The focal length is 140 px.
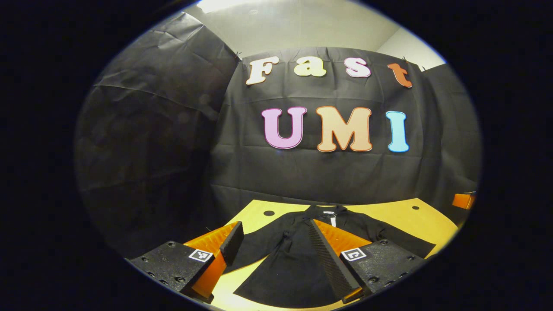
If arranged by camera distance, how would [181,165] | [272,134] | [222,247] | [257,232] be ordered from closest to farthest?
[222,247] < [257,232] < [181,165] < [272,134]

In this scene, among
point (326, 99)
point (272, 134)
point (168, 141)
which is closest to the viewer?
point (168, 141)

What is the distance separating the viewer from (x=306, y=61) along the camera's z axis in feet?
2.525

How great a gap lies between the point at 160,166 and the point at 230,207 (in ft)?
2.167

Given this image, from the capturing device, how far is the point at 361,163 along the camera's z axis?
70.6 cm

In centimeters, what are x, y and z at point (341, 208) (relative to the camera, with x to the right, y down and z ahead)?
(31.3, 28.1, 56.1)

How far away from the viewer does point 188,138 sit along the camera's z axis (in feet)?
2.153

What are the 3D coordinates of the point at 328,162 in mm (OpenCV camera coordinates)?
(313, 34, 791)

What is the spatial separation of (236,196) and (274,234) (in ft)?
2.035

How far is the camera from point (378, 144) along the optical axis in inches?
25.41

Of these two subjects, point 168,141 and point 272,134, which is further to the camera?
point 272,134

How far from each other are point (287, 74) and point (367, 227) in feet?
3.739

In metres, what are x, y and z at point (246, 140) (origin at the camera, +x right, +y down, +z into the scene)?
(-0.212, -0.136, 0.962)

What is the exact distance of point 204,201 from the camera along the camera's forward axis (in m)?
0.832

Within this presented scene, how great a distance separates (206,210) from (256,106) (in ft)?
3.111

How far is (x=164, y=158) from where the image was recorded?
1.604 feet

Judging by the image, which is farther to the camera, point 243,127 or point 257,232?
point 243,127

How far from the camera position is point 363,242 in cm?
7.2

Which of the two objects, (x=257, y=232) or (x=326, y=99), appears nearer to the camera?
(x=257, y=232)

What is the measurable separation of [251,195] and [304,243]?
2.159 feet

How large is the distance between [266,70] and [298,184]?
1.028 metres

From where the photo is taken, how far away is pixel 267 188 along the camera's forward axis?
3.022 feet

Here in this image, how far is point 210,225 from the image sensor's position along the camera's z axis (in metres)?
0.859
